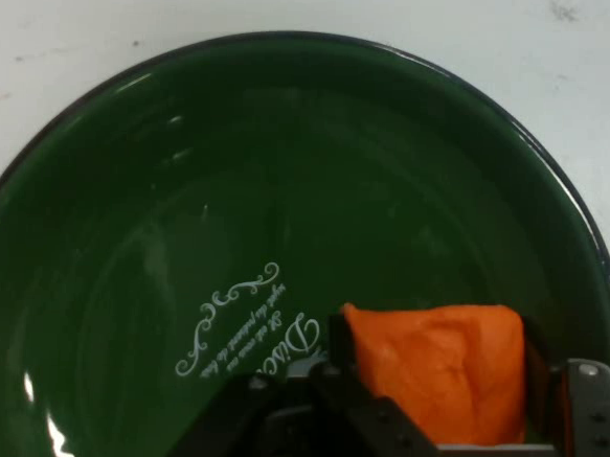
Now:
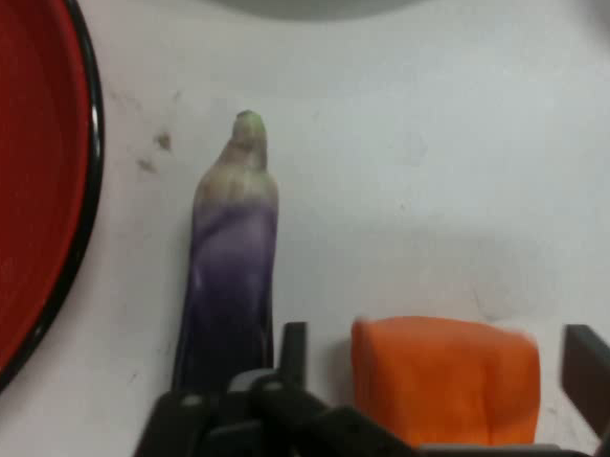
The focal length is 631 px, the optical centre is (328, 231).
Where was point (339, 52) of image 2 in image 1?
out of view
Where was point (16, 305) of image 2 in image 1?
out of view
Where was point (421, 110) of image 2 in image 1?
out of view
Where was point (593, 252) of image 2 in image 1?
out of view
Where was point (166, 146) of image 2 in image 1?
out of view
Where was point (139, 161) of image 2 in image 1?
out of view
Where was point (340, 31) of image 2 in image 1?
out of view
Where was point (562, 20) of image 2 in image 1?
out of view
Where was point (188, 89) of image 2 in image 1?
out of view
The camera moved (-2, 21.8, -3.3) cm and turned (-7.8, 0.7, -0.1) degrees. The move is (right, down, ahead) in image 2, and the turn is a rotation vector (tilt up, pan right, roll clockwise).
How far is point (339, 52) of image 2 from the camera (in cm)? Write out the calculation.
Match in image 1: out of view, so can't triangulate
Depth: about 25.2 cm
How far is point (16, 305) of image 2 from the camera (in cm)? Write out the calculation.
Match in image 1: out of view, so can't triangulate
Depth: about 21.7 cm
